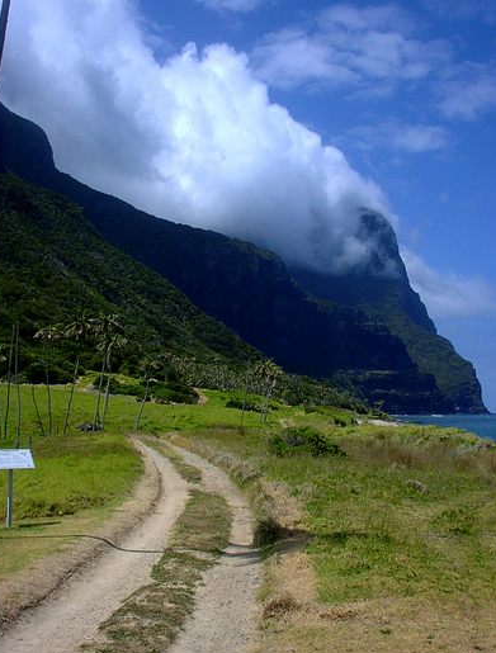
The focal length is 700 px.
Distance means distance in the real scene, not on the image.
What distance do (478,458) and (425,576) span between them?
80.3 feet

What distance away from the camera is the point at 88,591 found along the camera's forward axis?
13549 mm

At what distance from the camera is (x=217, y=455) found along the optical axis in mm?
40877

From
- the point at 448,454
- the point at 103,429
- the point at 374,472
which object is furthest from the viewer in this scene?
the point at 103,429

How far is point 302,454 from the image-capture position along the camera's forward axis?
36.5 m

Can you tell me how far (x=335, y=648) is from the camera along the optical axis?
381 inches

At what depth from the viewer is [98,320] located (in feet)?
228

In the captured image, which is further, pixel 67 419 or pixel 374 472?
pixel 67 419

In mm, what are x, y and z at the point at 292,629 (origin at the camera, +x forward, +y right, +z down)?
(11045, 702, 4795)

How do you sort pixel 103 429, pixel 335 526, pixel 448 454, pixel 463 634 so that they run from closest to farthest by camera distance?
pixel 463 634 < pixel 335 526 < pixel 448 454 < pixel 103 429

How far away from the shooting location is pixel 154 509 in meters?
23.7

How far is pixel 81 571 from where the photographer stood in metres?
14.8

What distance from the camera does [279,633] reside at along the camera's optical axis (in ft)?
36.3

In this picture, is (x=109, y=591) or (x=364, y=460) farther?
(x=364, y=460)

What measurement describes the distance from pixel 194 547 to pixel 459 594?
7.70 metres

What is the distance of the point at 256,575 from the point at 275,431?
44.4m

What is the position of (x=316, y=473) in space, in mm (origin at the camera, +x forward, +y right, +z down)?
(29101, 2850, 6131)

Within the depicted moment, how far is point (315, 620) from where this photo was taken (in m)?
11.4

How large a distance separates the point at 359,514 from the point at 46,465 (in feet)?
61.7

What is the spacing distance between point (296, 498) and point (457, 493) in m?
6.31

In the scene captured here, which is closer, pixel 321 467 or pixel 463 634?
pixel 463 634

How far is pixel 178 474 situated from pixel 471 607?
2338cm

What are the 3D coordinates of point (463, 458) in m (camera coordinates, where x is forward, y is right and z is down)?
(35.93, 11.08, 6.79)
